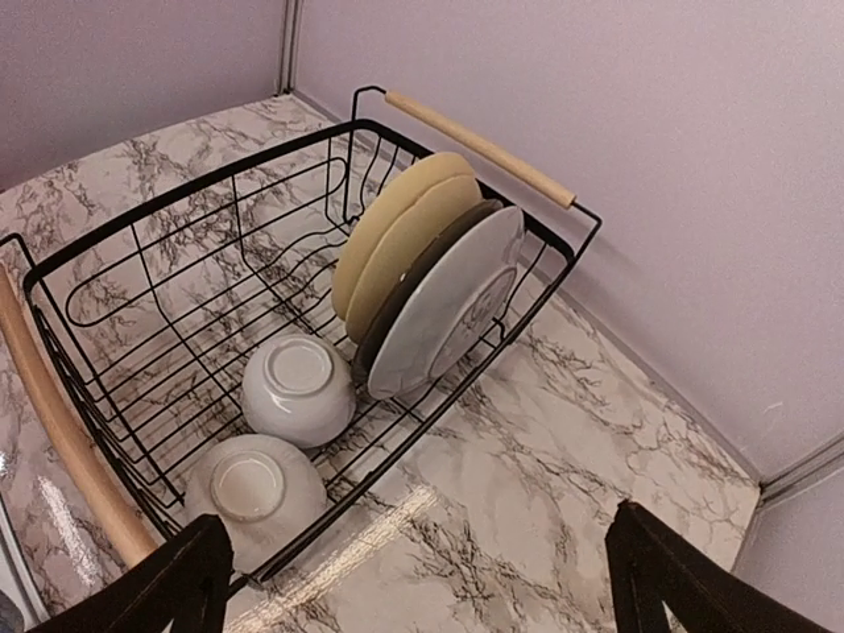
<question>Determine if the white bowl located at x=297, y=379 is positioned left of the end effector.
A) No B) Yes</question>
<answer>B) Yes</answer>
<question>Given the gripper's current pointing direction, how far ahead of the fingertips is the pale yellow plate located at x=443, y=165?
A) 330 mm B) 587 mm C) 1044 mm</question>
<answer>A) 330 mm</answer>
<question>what sideways move puts the gripper in line with the pale yellow plate located at x=443, y=165?
A) 26 mm left B) 26 mm right</question>
<answer>B) 26 mm right</answer>
